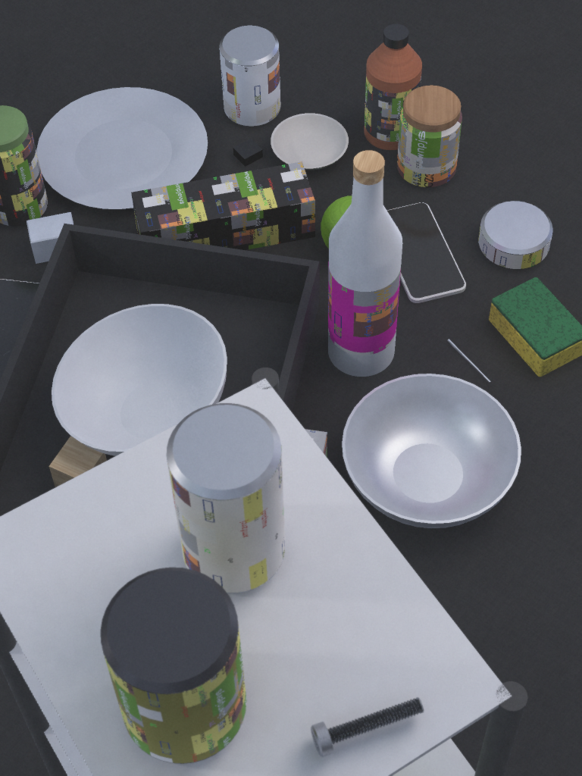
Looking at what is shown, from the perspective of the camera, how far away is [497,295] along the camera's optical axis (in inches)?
61.75

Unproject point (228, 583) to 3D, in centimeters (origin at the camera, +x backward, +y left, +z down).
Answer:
(-85.5, 3.9, 12.1)

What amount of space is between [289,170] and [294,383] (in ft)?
0.953

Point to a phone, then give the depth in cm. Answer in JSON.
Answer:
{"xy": [425, 255], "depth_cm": 164.4}

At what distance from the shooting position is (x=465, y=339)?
158.1 centimetres

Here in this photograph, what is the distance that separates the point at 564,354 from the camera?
5.044 ft

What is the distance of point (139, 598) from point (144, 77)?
1.223 m

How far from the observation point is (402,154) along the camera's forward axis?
1693 mm

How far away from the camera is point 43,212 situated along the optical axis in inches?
66.78

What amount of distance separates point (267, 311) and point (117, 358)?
19.2 centimetres

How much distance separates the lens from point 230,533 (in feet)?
2.638

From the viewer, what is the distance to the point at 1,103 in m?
1.820

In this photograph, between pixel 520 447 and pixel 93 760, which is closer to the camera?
pixel 93 760

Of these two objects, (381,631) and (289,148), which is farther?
(289,148)

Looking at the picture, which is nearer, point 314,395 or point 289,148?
point 314,395

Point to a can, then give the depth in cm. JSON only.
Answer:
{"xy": [229, 495], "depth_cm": 77.2}

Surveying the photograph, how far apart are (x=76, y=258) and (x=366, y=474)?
44.5 centimetres

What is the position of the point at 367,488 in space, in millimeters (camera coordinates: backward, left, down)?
(-1443, -80, 105)

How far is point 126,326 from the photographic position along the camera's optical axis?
4.981ft
